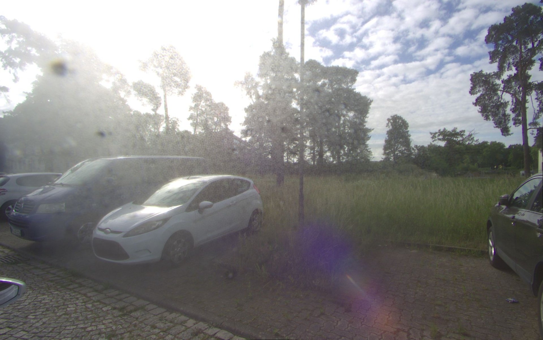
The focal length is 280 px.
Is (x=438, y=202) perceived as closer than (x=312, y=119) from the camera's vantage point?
Yes

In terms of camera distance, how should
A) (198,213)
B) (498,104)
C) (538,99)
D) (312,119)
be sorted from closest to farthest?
(198,213)
(538,99)
(498,104)
(312,119)

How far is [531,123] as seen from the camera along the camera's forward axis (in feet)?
113

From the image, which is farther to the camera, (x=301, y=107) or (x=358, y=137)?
(x=358, y=137)

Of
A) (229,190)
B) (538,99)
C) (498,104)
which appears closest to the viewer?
(229,190)

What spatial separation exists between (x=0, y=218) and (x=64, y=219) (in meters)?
6.42

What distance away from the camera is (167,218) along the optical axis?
4.59 meters

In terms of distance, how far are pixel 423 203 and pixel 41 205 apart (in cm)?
864

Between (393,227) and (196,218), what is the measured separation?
4.57m

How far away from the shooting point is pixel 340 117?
156 feet

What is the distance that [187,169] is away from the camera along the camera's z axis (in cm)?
827

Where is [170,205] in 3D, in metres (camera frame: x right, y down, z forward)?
(-1.79, 0.52, 4.92)

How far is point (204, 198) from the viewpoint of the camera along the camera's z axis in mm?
6434

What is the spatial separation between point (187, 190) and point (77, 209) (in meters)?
2.23

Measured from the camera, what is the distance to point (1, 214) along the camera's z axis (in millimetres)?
9688

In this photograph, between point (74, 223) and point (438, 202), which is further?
point (438, 202)

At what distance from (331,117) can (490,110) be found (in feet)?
71.2

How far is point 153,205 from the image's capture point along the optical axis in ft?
16.4

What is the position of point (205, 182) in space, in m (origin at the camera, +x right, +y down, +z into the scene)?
(-1.36, 0.14, 5.68)

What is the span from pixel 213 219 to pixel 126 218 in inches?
60.3

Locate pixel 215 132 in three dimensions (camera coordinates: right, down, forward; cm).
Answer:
(-1261, -918, 6259)

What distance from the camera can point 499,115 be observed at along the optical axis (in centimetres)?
3712

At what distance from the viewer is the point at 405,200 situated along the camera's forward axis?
24.0ft
